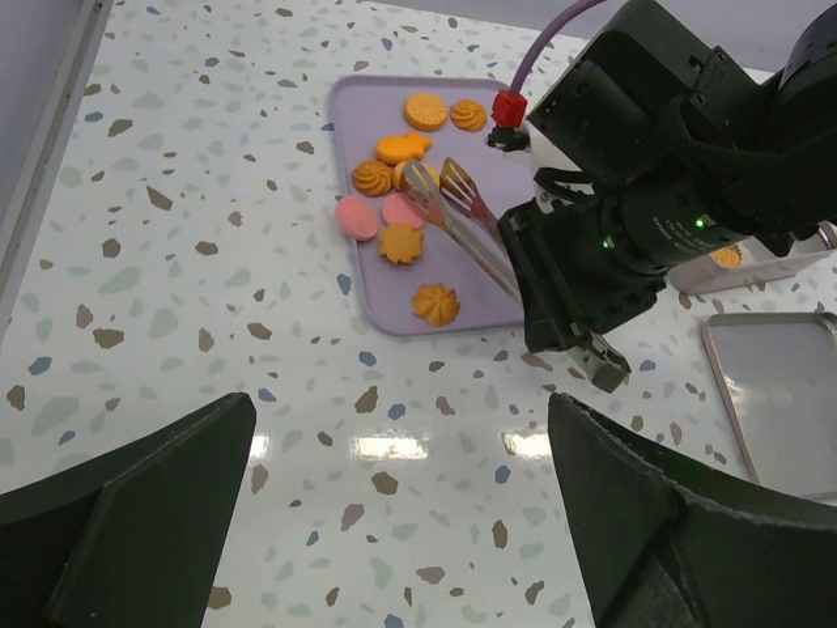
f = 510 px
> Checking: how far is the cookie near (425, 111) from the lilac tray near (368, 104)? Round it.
6 cm
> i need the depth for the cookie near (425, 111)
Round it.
55 cm
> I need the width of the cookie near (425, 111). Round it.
5 cm
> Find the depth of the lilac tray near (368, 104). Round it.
55 cm
